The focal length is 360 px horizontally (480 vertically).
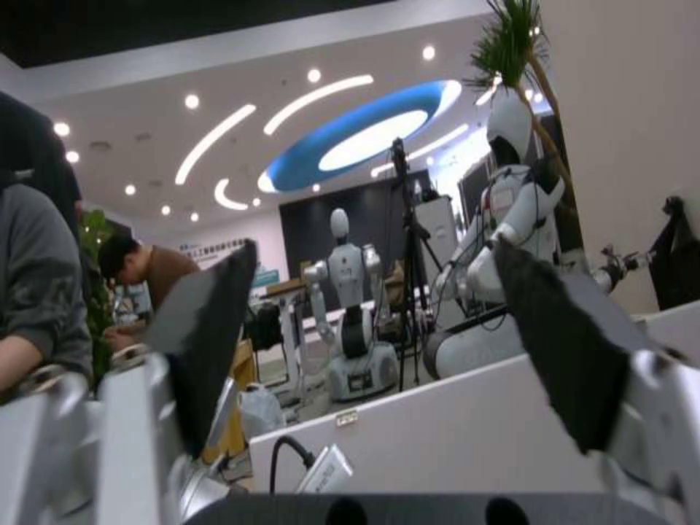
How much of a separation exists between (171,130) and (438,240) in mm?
3263

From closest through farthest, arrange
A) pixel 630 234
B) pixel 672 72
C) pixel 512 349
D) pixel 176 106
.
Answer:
1. pixel 512 349
2. pixel 672 72
3. pixel 630 234
4. pixel 176 106

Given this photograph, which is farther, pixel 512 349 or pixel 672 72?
pixel 672 72

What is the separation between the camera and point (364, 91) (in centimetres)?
471.1

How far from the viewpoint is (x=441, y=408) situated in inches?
31.16

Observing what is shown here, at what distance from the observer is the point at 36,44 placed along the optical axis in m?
3.125

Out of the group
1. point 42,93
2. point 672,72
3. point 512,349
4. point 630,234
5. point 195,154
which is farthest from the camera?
point 195,154

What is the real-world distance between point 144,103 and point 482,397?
402.6 centimetres

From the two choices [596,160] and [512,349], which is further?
[596,160]

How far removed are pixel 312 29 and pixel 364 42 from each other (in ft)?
1.917

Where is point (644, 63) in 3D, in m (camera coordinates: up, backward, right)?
(0.678, -1.586, 1.319)

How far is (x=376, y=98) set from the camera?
4.928 metres

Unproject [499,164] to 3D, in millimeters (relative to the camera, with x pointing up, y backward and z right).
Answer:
(329, -1550, 647)

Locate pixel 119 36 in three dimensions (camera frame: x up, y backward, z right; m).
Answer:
(1.602, -3.280, -2.168)

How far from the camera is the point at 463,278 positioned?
171.4cm

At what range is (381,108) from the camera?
5192mm

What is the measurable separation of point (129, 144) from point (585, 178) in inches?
178.04

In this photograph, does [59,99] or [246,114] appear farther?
[246,114]

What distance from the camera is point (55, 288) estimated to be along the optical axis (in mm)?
915

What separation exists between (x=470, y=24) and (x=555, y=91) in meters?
2.490

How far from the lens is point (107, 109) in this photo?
140.27 inches

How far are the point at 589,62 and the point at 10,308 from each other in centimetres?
248.1

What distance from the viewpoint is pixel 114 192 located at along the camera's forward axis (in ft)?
16.141
